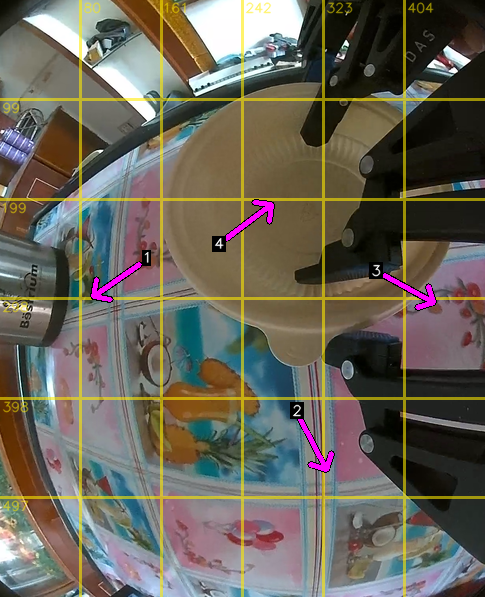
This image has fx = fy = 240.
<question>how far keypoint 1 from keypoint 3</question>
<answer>10.6 inches</answer>
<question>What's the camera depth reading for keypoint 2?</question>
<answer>4.5 inches</answer>
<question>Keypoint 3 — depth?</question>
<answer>4.3 inches</answer>
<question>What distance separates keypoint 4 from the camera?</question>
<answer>5.5 inches</answer>
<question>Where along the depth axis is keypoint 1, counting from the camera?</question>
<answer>7.9 inches</answer>
